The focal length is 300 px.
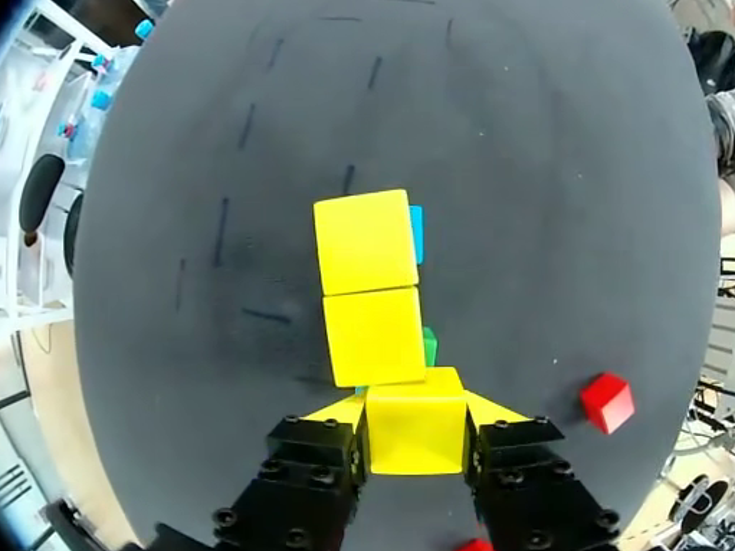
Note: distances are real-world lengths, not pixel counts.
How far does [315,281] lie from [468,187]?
0.366ft

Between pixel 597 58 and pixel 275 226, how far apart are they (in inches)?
12.28

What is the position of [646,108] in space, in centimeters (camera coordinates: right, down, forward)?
(24.9, -16.2, 15.7)

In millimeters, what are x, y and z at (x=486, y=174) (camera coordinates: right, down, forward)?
(75, -65, 176)

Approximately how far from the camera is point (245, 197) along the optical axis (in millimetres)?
190

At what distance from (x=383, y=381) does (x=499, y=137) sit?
17.1 cm

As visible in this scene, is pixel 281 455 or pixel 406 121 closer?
pixel 281 455

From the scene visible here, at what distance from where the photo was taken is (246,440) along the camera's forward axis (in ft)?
0.643

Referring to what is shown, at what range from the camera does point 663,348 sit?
6.36 inches

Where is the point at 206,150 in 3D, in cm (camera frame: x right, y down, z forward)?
(-12.5, -9.3, 19.3)

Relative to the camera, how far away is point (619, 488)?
0.166 meters

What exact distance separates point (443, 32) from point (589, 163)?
0.152 m

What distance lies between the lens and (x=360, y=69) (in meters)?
0.182

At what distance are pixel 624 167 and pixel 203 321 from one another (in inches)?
13.48

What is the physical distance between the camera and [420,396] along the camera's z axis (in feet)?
0.300

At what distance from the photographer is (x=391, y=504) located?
7.38 inches

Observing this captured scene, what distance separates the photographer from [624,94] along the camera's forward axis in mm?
159

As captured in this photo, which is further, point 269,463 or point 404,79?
point 404,79

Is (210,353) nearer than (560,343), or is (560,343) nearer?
(560,343)

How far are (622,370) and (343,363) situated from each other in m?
0.222

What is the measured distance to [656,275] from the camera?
0.162 m
